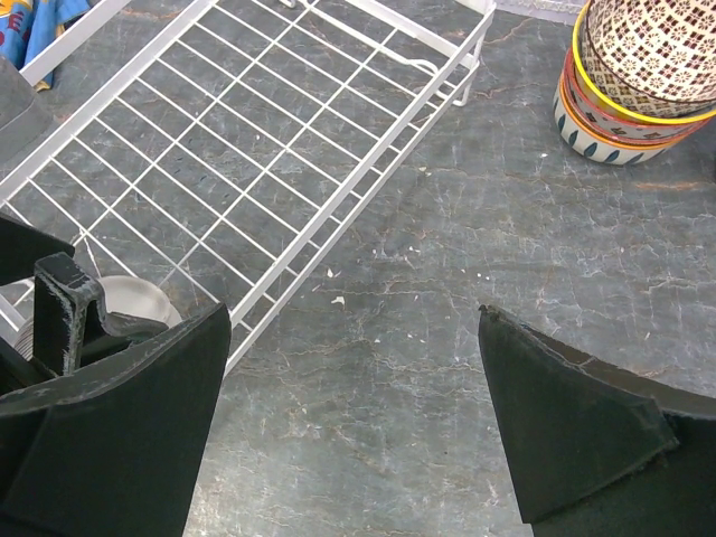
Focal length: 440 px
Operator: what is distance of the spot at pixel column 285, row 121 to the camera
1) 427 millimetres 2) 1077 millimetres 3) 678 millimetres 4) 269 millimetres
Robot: 1
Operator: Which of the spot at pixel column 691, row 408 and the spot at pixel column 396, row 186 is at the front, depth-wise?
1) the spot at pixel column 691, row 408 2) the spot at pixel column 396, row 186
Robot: 1
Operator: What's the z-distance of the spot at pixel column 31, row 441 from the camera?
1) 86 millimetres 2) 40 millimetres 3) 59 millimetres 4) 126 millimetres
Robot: 3
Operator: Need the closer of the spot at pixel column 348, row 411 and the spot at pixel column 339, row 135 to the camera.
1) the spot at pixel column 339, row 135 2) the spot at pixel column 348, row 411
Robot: 2
